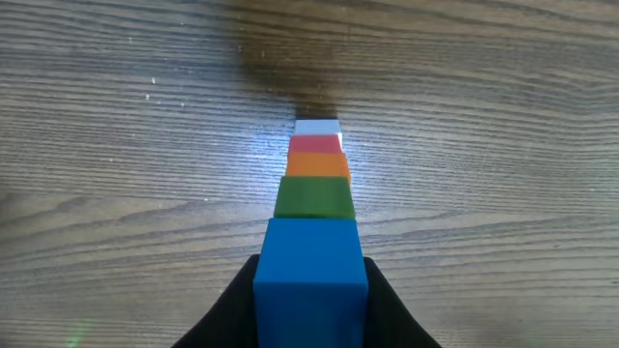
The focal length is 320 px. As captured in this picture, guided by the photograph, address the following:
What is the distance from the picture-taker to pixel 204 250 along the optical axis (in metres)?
0.23

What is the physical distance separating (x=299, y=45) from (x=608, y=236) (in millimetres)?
258

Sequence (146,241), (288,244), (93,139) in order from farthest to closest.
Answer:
1. (146,241)
2. (93,139)
3. (288,244)

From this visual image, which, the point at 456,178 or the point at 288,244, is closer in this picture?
the point at 288,244

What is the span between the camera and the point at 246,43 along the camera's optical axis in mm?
174

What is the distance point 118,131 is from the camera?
19.5cm

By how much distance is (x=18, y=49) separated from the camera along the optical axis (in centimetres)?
17.5

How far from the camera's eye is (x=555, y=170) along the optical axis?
0.21 meters

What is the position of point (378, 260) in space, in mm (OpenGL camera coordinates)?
(53, -62, -237)

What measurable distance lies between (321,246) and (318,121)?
0.11 metres

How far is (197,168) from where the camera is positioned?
0.676ft

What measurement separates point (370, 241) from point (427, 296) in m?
0.07

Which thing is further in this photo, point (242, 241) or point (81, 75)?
point (242, 241)

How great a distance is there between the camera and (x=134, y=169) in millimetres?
206

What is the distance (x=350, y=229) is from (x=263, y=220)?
5.39 inches

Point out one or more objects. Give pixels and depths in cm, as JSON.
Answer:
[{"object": "blue cube", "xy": [309, 253], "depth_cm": 8.5}]

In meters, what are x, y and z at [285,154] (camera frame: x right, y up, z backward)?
(-0.014, 0.015, -0.202)

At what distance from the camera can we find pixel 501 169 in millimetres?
207
